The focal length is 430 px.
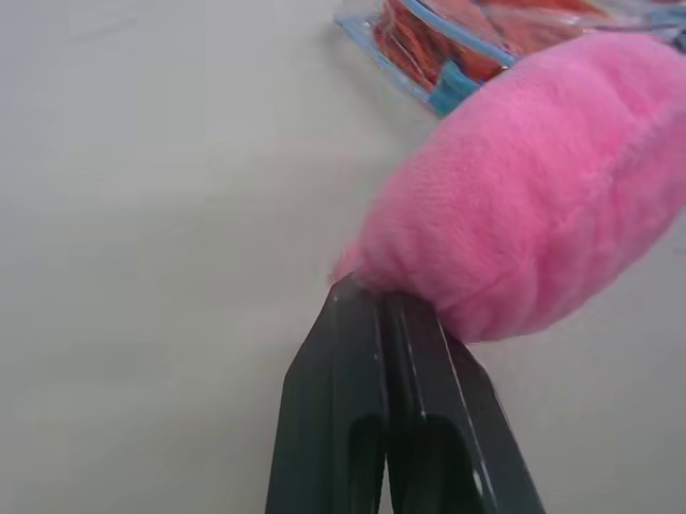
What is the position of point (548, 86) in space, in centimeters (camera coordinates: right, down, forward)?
(3.9, -3.3, 7.9)

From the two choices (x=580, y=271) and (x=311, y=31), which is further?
(x=311, y=31)

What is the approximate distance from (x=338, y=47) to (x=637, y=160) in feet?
0.79

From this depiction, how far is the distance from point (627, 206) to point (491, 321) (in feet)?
0.11

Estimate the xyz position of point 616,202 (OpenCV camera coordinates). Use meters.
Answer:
(0.049, -0.010, 0.075)

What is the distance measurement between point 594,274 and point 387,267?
40 millimetres

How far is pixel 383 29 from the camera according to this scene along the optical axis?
0.880 ft

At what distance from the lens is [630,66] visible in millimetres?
81

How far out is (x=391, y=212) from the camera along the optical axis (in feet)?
0.25

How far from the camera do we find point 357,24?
280 mm

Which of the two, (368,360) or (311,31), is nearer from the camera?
(368,360)

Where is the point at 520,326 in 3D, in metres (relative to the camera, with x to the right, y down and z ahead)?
(0.033, 0.013, 0.078)

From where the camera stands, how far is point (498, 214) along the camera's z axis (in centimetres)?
6.9

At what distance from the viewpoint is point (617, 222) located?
77mm

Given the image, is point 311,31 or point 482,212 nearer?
point 482,212

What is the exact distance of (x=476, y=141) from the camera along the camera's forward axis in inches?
2.94

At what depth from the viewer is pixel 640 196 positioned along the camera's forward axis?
0.256ft

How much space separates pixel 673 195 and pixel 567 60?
3.4cm

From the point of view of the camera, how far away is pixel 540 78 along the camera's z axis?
0.08 m

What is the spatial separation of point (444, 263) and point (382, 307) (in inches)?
0.49
